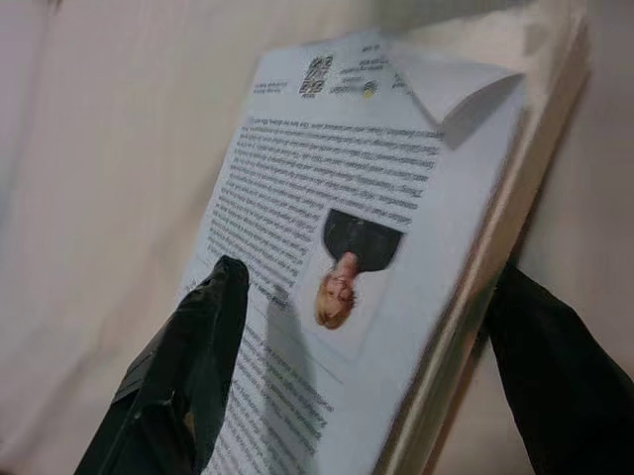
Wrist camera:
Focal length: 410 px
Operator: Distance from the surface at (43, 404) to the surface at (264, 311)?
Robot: 23.8cm
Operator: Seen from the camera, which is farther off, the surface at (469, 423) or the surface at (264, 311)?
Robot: the surface at (264, 311)
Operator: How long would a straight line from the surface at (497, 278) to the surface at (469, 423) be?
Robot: 3.5cm
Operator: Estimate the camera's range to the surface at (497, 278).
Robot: 8.5cm
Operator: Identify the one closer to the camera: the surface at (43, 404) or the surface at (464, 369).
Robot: the surface at (464, 369)
